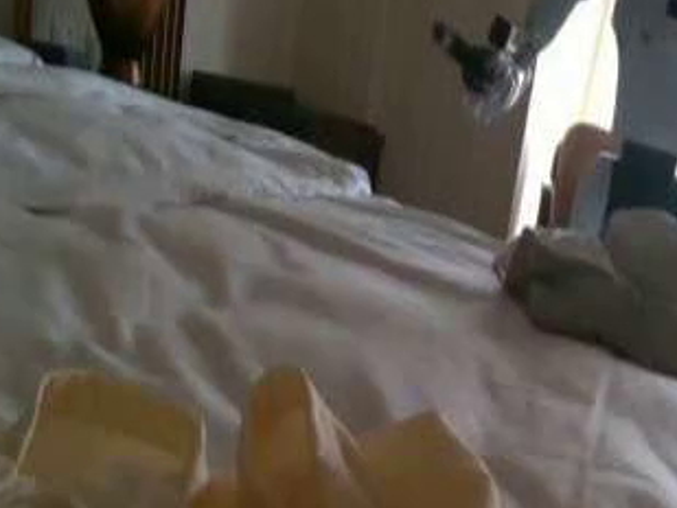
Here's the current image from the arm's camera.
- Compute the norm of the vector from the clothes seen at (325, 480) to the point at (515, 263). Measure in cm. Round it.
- Approximately 71 centimetres
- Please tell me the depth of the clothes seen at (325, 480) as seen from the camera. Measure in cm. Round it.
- Approximately 34 centimetres
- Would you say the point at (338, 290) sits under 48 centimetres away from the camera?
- No
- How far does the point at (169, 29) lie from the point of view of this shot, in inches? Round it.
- Approximately 106 inches
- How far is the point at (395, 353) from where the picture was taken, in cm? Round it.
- Approximately 62 centimetres
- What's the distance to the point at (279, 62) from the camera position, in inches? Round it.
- Approximately 135 inches
